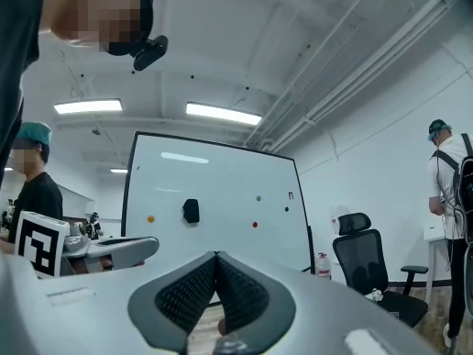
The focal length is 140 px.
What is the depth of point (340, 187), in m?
2.03
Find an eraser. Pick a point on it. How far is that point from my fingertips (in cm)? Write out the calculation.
Where the fingertips would meet: pixel (209, 248), depth ≈ 10.7 cm
Eraser: pixel (190, 210), depth ≈ 63.5 cm
Ahead = object depth - fingertip depth = 63.5 - 10.7 = 52.8 cm
Right of the fingertips ≈ -12.4 cm
Down from the fingertips ≈ 7.4 cm
Distance = √(ahead² + right² + down²) = √(52.8² + (-12.4)² + 7.4²) = 54.7 cm
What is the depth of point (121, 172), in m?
4.88
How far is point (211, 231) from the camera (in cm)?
67.5
